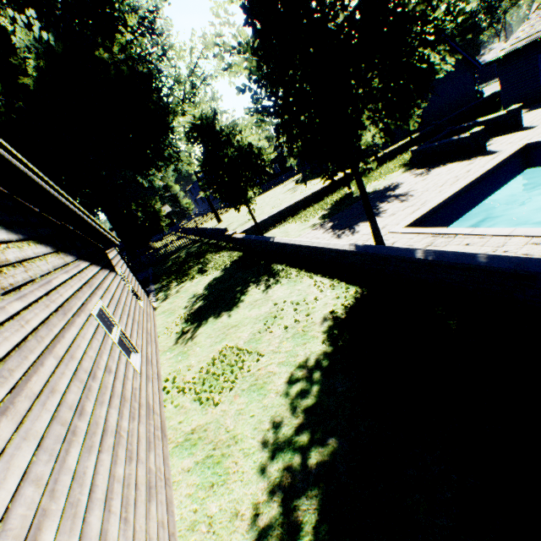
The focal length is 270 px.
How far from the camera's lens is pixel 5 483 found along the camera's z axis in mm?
1854

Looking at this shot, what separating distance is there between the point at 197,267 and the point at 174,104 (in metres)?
21.5

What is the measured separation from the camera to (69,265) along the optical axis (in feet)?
18.0

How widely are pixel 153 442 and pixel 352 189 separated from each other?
56.8ft

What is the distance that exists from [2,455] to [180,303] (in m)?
10.4

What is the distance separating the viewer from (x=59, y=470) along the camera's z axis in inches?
91.9

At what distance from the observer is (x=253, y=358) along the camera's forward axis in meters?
6.10

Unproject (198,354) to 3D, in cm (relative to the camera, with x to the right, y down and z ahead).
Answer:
(-196, 228, 733)

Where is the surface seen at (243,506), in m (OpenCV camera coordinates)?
(-0.34, 2.99, 3.42)

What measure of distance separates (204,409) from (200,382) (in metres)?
0.92

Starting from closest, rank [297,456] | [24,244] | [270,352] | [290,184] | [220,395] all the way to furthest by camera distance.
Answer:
[297,456] < [24,244] < [220,395] < [270,352] < [290,184]

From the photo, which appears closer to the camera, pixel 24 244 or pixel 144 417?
pixel 24 244

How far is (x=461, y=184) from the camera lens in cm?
1000

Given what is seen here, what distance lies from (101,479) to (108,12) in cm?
4539

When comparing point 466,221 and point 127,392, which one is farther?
point 466,221

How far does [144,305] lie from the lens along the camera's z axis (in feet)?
35.1

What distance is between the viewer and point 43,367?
2.92 metres

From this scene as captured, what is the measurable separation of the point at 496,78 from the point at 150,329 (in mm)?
76213

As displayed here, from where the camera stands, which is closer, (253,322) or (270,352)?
(270,352)

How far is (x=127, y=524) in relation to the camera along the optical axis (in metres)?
2.72

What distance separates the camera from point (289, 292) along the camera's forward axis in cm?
827

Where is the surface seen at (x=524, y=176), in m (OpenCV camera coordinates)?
(10.70, -3.97, 11.39)

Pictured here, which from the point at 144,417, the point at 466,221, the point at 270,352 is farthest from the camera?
the point at 466,221
